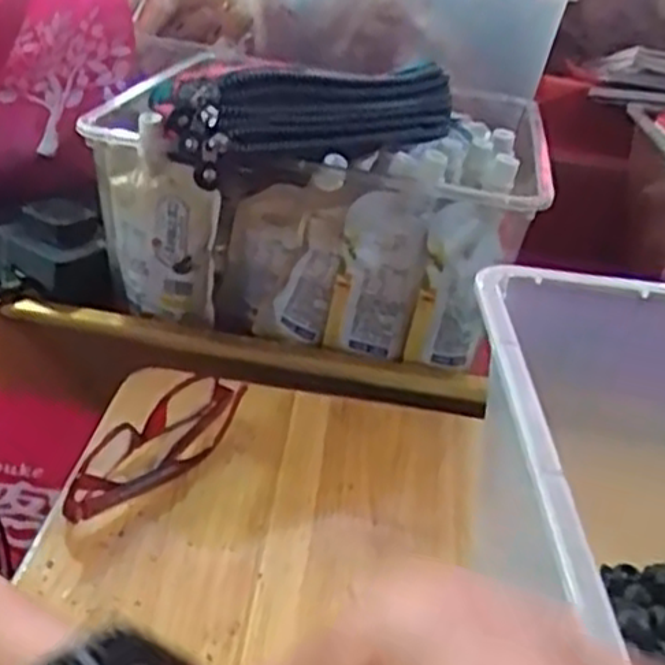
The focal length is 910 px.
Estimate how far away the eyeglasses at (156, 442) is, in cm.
46.8
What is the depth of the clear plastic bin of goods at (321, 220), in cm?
59.5
